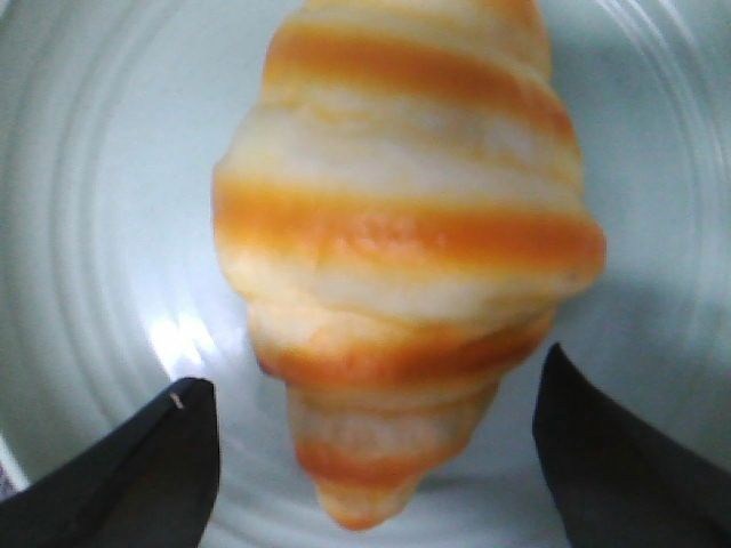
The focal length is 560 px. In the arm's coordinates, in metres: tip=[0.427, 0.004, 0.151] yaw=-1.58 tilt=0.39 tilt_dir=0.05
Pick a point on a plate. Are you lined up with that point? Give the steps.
Plate: at (126, 94)
Where the gripper would land: (376, 415)
Gap right in the picture ≈ -0.063 m
Gap up in the picture ≈ 0.076 m
Picture right, in the arm's axes = (cos(yaw), sin(yaw)) = (cos(-1.58), sin(-1.58)) = (-0.009, -1.000)
Picture up, in the arm's axes = (-sin(yaw), cos(yaw)) = (1.000, -0.009)
Move = gap right * picture right + gap up * picture up = -0.063 * (-0.009, -1.000) + 0.076 * (1.000, -0.009) = (0.077, 0.062) m
Target = tip + move = (0.427, 0.004) + (0.077, 0.062) = (0.504, 0.066) m
Distance to move = sqrt(0.077^2 + 0.062^2) = 0.099 m
Lined up (within 0.02 m)? 0.099 >= 0.02, so no
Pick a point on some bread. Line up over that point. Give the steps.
Bread: at (407, 233)
Where the gripper would land: (376, 415)
Gap right in the picture ≈ 0.007 m
Gap up in the picture ≈ 0.036 m
Picture right, in the arm's axes = (cos(yaw), sin(yaw)) = (cos(-1.58), sin(-1.58)) = (-0.009, -1.000)
Picture up, in the arm's axes = (-sin(yaw), cos(yaw)) = (1.000, -0.009)
Move = gap right * picture right + gap up * picture up = 0.007 * (-0.009, -1.000) + 0.036 * (1.000, -0.009) = (0.036, -0.007) m
Target = tip + move = (0.427, 0.004) + (0.036, -0.007) = (0.463, -0.003) m
Distance to move = sqrt(0.036^2 + (-0.007)^2) = 0.037 m
Lined up already (within 0.02 m)? 0.037 >= 0.02, so no
